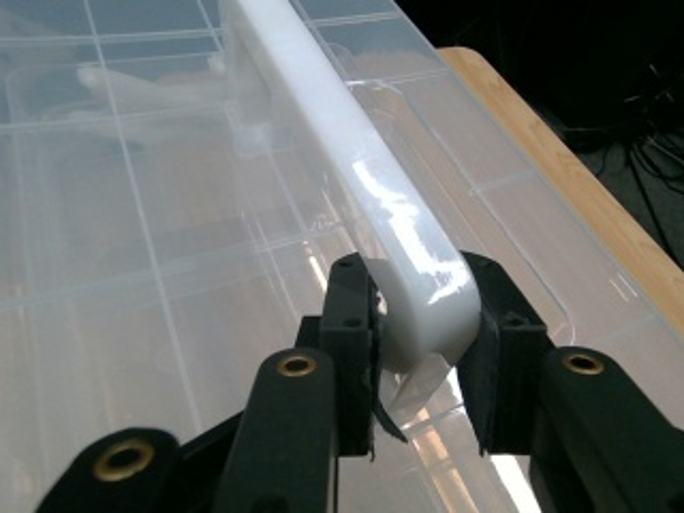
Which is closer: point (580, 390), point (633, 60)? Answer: point (580, 390)
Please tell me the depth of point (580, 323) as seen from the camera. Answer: 33.9 centimeters
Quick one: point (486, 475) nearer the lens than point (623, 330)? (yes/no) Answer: yes
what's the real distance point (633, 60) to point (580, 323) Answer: 133.8 centimeters
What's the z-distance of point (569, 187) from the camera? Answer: 43.3 centimeters
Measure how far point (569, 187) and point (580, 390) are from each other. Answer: 42.2 centimeters
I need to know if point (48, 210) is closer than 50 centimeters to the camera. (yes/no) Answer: yes
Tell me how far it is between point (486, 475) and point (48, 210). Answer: 32.0 centimeters
